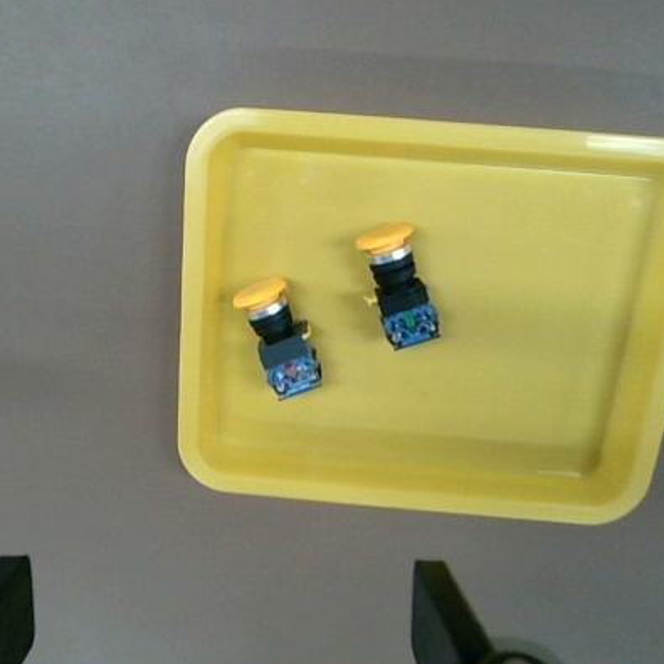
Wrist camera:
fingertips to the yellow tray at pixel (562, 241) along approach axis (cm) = 28
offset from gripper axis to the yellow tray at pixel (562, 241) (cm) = right by 21, up by 9
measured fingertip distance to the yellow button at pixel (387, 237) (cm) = 29
